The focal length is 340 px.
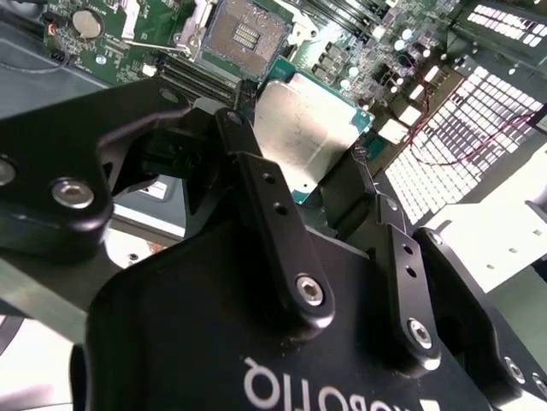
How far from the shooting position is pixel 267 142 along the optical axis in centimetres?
14.9

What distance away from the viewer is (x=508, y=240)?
18.70 inches

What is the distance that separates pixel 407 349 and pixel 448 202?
0.649ft

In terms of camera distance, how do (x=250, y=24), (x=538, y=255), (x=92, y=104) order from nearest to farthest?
(x=92, y=104) < (x=250, y=24) < (x=538, y=255)

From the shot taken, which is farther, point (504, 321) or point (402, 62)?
point (402, 62)

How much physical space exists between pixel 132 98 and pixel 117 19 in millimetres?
218

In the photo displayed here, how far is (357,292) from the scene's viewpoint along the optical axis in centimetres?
8.8

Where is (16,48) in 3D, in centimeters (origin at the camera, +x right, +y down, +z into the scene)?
(-20.3, -12.4, 26.6)

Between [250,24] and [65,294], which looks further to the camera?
[250,24]

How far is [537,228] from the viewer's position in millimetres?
462

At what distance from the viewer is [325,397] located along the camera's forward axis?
6.2 cm

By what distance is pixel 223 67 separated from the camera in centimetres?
28.9

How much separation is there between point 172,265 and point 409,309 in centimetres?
5.7

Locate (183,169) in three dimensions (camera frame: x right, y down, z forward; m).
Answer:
(-0.030, -0.012, 0.115)

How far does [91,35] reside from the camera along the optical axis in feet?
0.872

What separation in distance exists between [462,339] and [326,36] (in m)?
0.251

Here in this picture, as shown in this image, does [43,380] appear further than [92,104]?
Yes

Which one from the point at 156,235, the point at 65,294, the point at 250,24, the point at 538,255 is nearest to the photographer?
the point at 65,294

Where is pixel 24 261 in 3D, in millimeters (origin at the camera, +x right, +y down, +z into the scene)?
(-45, 10, 61)

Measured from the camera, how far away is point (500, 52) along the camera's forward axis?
22.4cm

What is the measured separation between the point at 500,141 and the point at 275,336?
8.60 inches

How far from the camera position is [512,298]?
1790 mm

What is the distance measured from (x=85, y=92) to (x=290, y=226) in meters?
0.271
